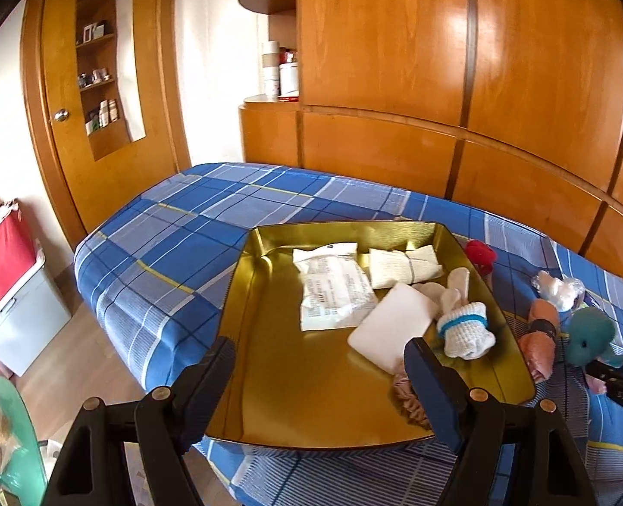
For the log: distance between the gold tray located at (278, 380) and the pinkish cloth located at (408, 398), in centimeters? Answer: 11.9 cm
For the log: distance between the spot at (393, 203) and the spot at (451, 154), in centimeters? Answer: 17.3 cm
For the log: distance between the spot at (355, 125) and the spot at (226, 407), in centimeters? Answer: 57.8 cm
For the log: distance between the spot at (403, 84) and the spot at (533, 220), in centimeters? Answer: 40.1 cm
